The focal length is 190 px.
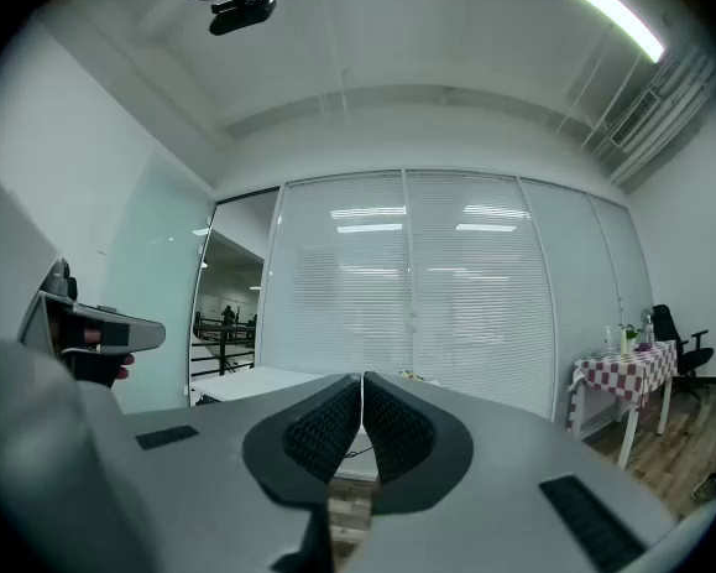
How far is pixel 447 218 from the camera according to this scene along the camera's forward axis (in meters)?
1.300

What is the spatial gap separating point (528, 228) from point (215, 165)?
3696 millimetres

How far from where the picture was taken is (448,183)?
137.3cm

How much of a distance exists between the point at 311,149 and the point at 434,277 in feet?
5.928

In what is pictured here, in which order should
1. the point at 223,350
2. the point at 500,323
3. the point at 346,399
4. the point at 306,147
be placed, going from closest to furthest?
the point at 346,399
the point at 500,323
the point at 306,147
the point at 223,350

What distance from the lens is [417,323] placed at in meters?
1.168

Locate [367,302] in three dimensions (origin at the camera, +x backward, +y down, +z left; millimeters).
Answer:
(-1258, 110, -67)

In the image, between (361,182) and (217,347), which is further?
(217,347)

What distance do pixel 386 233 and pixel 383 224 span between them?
78 millimetres

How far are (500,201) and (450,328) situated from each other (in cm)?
118.5

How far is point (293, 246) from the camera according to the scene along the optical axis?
1.450m

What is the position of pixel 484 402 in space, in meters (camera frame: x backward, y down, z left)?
(-0.063, 0.050, -0.054)

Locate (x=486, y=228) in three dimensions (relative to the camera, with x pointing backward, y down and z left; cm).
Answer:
(-123.5, -45.1, -100.0)

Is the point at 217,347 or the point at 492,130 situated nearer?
the point at 492,130

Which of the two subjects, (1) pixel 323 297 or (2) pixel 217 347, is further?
(2) pixel 217 347

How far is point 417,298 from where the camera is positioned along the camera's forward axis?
1204 millimetres

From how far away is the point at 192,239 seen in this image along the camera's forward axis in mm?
1515

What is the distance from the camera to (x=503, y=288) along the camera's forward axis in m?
1.120

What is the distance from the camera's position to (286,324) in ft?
4.286

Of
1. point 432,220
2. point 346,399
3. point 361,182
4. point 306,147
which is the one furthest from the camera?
point 306,147

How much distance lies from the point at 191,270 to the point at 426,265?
217.2cm

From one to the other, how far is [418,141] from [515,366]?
2122 millimetres

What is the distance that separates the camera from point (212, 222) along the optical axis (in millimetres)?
1732
